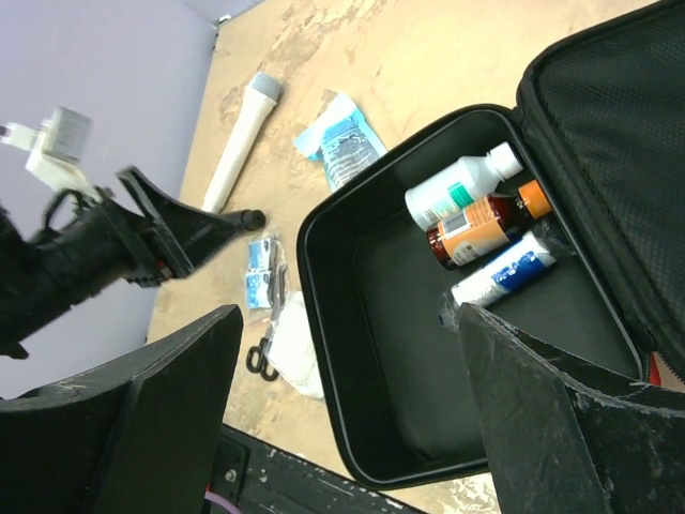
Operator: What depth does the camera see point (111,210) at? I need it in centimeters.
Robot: 32.7 centimeters
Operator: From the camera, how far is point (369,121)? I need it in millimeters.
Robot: 512 millimeters
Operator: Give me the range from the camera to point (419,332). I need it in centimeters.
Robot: 40.0 centimeters
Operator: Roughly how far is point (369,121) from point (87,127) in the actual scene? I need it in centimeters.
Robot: 30.1 centimeters
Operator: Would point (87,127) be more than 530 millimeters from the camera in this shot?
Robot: no
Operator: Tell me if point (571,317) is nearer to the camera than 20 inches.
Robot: yes
